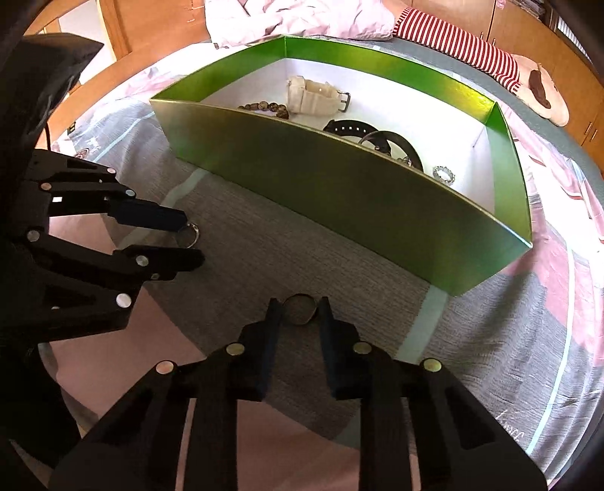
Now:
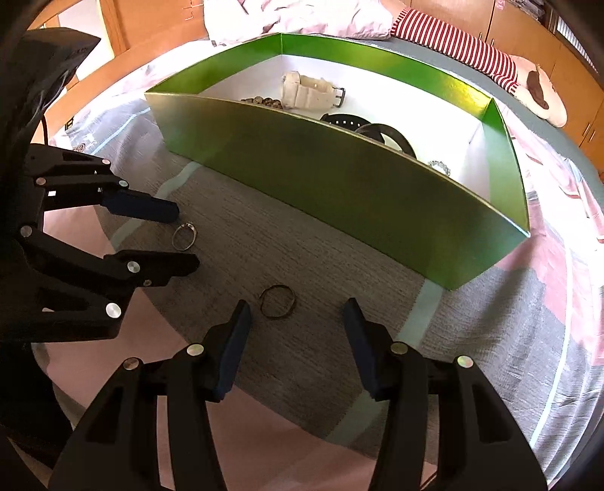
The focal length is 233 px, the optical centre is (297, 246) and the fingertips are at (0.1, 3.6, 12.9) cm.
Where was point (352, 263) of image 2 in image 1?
[360, 271]
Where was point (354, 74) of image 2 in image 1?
[358, 78]
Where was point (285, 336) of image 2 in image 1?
[294, 342]
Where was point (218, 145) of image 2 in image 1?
[224, 152]
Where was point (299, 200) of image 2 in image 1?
[307, 208]
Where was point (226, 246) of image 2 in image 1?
[234, 254]
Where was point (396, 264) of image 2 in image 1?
[402, 271]
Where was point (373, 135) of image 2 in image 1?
[379, 143]
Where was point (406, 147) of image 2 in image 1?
[412, 154]
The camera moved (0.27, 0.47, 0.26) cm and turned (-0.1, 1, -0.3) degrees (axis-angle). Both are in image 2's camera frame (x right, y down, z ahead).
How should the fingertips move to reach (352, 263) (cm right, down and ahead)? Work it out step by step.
In image 1: (360, 271)
Lens distortion: small
Corrected for the turn = (360, 271) rotated by (0.1, -1, 0.3) degrees = (356, 271)
Shift in y = 271 - 263 = 8 px, too small to triangulate
Depth by eye ≈ 13.8 cm
Right of the camera = (x - centre x) × depth / focal length = (352 - 297) × 13.8 / 233 = 3.3 cm
Down from the camera = (y - centre y) × depth / focal length = (263 - 246) × 13.8 / 233 = 1.0 cm
From the fingertips = (right, down, depth) - fingertips = (3.3, 1.0, 13.8) - (0.1, 3.6, 12.9) = (3.2, -2.6, 0.9) cm
Is that point where the fingertips would close? no
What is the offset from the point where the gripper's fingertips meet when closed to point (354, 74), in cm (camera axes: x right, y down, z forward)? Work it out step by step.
In image 1: (358, 78)
Lens distortion: too large to triangulate
Depth by eye ≈ 21.8 cm
Right of the camera ≈ 6.8 cm
Down from the camera ≈ -20.6 cm
From the fingertips = (right, down, depth) - fingertips = (6.8, -20.6, 21.8) - (0.1, 3.6, 12.9) = (6.7, -24.2, 8.9) cm
Is that point where the fingertips would close? no
